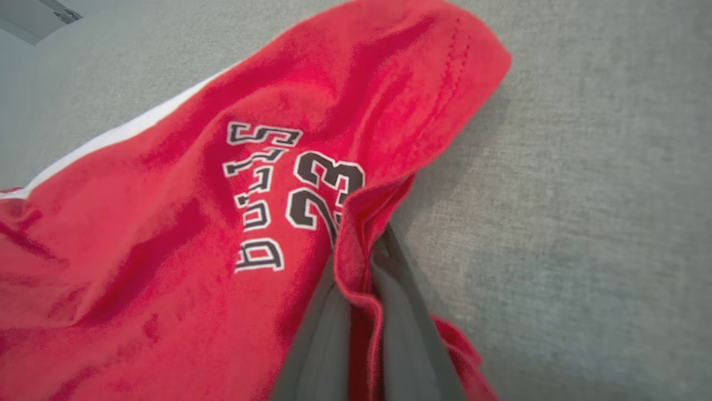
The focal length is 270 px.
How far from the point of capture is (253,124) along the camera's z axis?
4.32 inches

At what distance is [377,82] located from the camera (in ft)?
0.331

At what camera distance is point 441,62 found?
92 mm

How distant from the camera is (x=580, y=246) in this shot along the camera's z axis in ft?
0.246

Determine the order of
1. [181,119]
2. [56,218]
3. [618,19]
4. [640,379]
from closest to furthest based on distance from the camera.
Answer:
[640,379]
[618,19]
[181,119]
[56,218]

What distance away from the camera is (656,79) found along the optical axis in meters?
0.082

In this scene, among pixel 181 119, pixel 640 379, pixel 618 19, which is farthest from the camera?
pixel 181 119

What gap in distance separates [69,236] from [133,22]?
0.162m

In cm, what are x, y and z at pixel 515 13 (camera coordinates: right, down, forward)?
(6.2, -7.2, 10.4)

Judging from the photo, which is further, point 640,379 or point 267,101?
point 267,101

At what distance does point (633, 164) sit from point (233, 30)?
0.189m

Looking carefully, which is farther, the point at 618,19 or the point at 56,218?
the point at 56,218

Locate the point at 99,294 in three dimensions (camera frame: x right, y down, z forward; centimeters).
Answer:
(-10.9, 4.0, 11.2)

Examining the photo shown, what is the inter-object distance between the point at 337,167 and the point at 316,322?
5.3 cm

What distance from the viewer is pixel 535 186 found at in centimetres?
8.2

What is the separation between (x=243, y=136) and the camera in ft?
0.364

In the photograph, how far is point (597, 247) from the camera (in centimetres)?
7.4

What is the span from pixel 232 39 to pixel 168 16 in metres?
0.071

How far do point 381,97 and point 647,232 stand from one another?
0.288 ft

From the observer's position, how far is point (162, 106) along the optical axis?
152 mm

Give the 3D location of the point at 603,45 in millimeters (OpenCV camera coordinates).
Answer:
(84, -53, 90)

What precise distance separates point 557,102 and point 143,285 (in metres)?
0.171

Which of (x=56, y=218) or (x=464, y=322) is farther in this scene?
(x=56, y=218)
